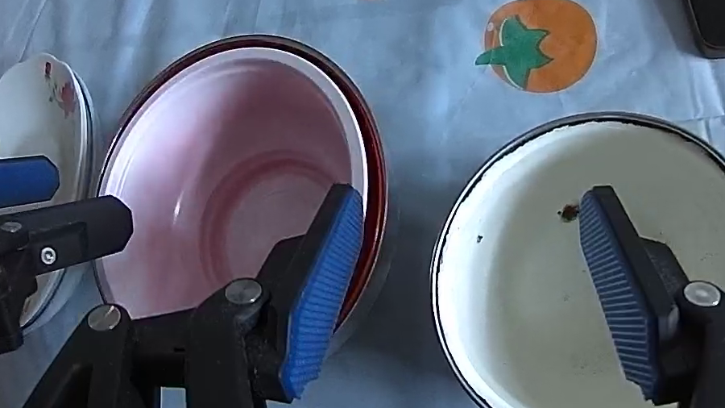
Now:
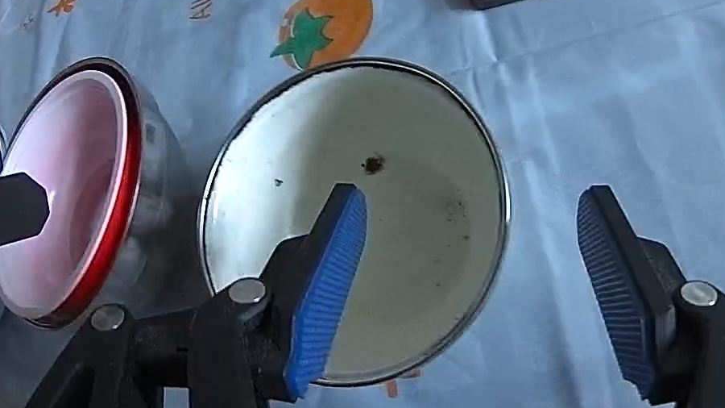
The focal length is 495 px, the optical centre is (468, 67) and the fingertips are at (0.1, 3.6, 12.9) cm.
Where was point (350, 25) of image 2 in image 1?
[571, 47]
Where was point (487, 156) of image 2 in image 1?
out of view
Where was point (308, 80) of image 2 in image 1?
[574, 126]
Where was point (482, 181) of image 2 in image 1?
out of view
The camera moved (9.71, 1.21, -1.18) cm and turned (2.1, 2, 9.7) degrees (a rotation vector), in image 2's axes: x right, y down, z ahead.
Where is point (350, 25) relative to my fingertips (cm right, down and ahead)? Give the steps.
Same point in image 1: (571, 47)
Lens distortion: small
Corrected for the turn = (571, 47) rotated by (-2.1, -2, -9.7) degrees = (550, 50)
Shift in x = 550 - 350 = 200 px
Pixels from centre = 550 - 468 = 82 px
Depth = (focal length × move right - pixels from centre × move ahead) / shift = (495 × 9.71 - 82 × (-1.18)) / 200 = (4806.45 - (-96.76)) / 200 = 4903.21 / 200 = 24.5 cm
Right of the camera = (x - centre x) × depth / focal length = (350 - 468) × 24.5 / 495 = -5.8 cm
Down from the camera = (y - centre y) × depth / focal length = (25 - 67) × 24.5 / 495 = -2.1 cm
From the fingertips = (right, down, depth) - fingertips = (-5.8, -2.1, 24.5) - (0.1, 3.6, 12.9) = (-5.9, -5.7, 11.6) cm
Is that point where the fingertips would close? no
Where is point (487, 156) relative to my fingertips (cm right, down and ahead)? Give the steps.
Same point in image 1: out of view, so can't triangulate
Estimated depth ≈ 15.3 cm
Right of the camera = (x - centre x) × depth / focal length = (487 - 468) × 15.3 / 495 = 0.6 cm
Down from the camera = (y - centre y) × depth / focal length = (156 - 67) × 15.3 / 495 = 2.8 cm
From the fingertips = (right, down, depth) - fingertips = (0.6, 2.8, 15.3) - (0.1, 3.6, 12.9) = (0.5, -0.8, 2.4) cm
Is that point where the fingertips would close? no
